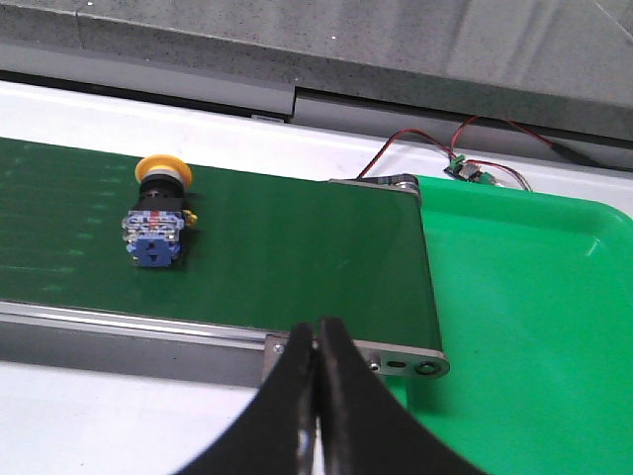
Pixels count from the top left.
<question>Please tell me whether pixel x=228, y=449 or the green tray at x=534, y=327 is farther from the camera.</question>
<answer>green tray at x=534, y=327</answer>
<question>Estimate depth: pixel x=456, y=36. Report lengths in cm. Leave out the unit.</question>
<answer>59.1</answer>
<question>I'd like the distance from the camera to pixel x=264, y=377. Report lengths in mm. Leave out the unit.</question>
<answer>311</answer>
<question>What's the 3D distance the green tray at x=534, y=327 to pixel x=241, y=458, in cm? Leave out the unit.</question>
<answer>39.2</answer>
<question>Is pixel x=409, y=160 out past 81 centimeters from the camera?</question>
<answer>No.</answer>
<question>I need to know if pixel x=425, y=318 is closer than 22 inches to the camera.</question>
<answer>Yes.</answer>
